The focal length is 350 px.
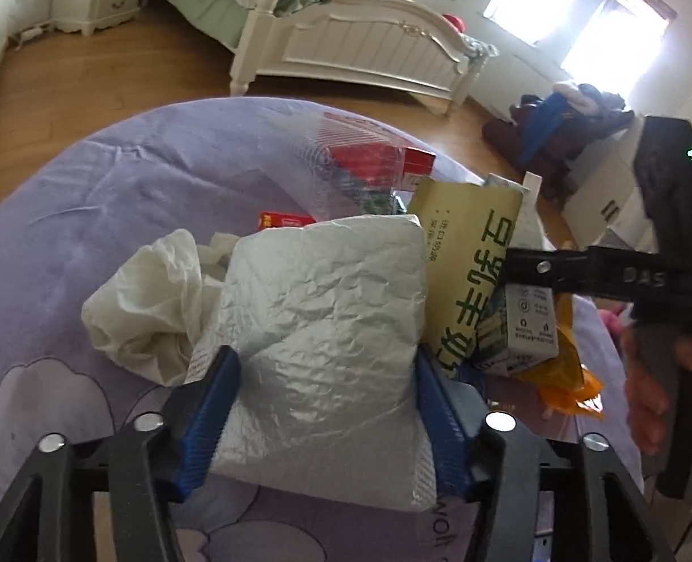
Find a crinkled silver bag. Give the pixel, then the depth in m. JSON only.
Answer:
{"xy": [318, 334], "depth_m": 0.113}

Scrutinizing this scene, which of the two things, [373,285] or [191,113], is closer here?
[373,285]

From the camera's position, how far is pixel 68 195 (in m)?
0.144

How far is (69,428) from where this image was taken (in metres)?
0.097

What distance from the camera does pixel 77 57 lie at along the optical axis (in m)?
1.130

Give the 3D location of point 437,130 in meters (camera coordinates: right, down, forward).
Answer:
(0.617, -0.985, 2.102)

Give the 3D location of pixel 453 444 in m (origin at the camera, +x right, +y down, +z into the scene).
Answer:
(0.027, 0.041, 0.077)

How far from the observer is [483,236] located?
133 millimetres

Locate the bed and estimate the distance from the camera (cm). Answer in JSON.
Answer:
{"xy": [351, 29], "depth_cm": 133.2}

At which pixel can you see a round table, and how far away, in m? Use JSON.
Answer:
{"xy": [52, 244], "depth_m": 0.129}

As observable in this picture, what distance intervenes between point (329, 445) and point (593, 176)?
9.345 ft

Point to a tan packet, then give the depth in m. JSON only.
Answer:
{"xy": [473, 266], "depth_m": 0.133}

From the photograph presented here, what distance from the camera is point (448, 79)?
209.6cm

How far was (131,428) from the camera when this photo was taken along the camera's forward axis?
0.066m

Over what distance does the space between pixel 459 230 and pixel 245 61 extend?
55.55 inches

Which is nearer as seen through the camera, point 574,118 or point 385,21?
point 385,21

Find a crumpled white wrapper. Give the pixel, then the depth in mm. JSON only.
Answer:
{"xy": [148, 306], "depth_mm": 120}

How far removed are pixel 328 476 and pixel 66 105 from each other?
61.84 inches

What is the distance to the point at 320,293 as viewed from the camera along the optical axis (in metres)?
0.118

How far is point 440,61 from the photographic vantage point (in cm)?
188.5

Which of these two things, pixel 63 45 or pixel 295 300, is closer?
pixel 295 300

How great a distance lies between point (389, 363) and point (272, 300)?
0.045 m
